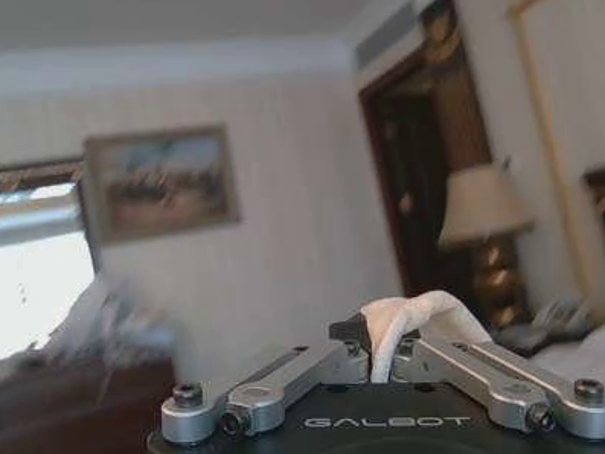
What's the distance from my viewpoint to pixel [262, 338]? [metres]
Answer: ~3.604 m
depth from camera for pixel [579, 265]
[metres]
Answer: ~2.514 m
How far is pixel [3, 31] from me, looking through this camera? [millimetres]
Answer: ~2989 mm
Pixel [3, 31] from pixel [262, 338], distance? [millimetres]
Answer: ~2136 mm
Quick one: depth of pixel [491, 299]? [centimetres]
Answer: ~268.3 cm
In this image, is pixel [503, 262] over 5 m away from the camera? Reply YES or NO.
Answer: NO
